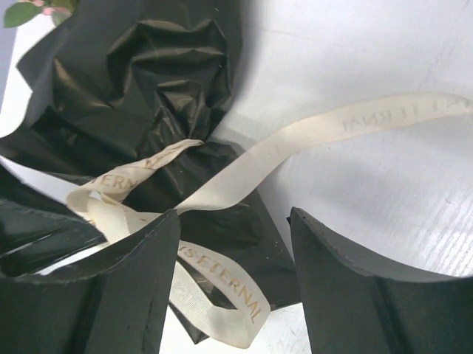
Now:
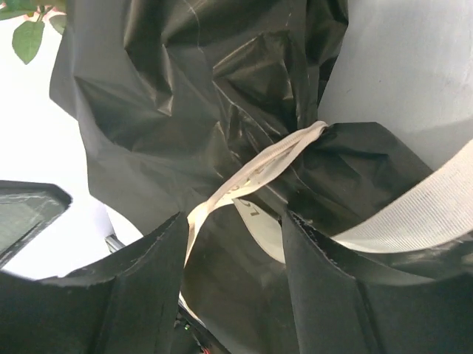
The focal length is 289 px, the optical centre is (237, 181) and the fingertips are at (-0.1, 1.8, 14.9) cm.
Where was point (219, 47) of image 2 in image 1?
[164, 77]
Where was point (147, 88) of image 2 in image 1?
[108, 86]
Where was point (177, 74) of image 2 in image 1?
[133, 84]
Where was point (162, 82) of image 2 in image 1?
[120, 85]
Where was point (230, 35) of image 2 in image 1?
[172, 74]
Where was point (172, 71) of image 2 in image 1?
[130, 81]
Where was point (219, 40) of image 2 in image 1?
[165, 74]
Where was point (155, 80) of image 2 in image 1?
[116, 83]
